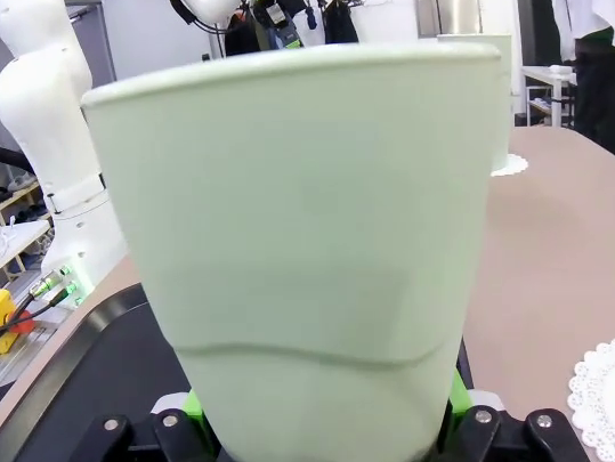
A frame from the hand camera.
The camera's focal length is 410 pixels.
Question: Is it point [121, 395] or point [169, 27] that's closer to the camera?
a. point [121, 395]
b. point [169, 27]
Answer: a

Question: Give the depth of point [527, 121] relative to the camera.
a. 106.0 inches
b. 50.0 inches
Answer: a

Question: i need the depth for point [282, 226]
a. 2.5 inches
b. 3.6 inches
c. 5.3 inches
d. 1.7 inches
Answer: a

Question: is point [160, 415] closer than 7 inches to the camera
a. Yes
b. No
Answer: a

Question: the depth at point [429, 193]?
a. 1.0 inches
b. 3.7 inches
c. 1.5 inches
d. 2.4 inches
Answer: d

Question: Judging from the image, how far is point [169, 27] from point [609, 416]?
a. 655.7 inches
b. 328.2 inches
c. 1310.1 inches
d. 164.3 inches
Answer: d

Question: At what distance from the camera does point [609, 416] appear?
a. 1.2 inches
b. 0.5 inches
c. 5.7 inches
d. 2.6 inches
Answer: c

